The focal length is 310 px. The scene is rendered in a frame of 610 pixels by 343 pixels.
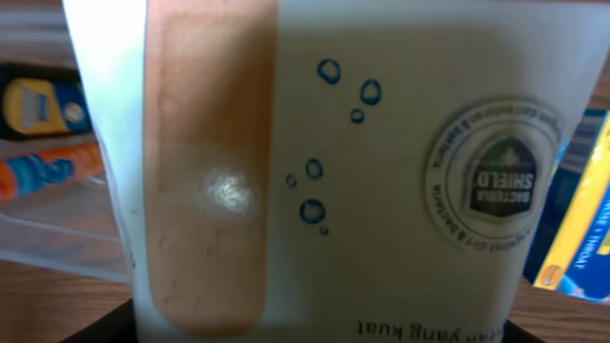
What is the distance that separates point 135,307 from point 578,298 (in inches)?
11.13

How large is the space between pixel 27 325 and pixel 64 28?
0.315 m

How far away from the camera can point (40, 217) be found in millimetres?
297

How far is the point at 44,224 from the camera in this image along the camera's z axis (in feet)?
0.977

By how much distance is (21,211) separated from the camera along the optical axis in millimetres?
300

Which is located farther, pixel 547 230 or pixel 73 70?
pixel 73 70

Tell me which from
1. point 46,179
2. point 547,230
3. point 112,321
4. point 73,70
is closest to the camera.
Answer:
point 112,321

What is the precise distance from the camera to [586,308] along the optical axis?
0.217 m

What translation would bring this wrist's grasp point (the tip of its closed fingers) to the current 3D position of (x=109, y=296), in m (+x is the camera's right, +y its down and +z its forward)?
(-0.190, 0.090, 0.208)

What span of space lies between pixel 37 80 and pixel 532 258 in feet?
1.142

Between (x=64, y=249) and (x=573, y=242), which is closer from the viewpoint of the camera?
(x=573, y=242)

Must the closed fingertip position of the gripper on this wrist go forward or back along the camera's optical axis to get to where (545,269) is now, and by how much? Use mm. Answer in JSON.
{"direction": "forward", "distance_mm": 93}

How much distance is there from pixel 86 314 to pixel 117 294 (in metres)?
0.051

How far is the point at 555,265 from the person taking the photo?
186 millimetres

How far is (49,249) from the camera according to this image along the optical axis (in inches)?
11.96

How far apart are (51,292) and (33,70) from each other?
0.766 feet

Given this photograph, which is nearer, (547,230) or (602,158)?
(602,158)

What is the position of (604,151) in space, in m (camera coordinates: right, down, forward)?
(0.166, -0.011, 0.168)

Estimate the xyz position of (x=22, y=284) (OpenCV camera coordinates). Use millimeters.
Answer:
(-294, 120, 322)

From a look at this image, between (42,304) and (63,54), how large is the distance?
25.8cm

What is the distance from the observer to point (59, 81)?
0.223 meters

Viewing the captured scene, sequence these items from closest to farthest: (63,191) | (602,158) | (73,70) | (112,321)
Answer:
(112,321) → (602,158) → (73,70) → (63,191)

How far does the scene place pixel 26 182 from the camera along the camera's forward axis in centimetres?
20.6

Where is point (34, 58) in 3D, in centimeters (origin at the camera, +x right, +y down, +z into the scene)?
(-22.8, -9.5, 26.1)

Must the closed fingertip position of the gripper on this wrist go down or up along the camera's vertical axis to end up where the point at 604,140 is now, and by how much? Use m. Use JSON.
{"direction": "up", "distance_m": 0.051}

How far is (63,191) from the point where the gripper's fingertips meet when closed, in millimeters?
293

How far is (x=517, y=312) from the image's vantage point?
22.7 cm
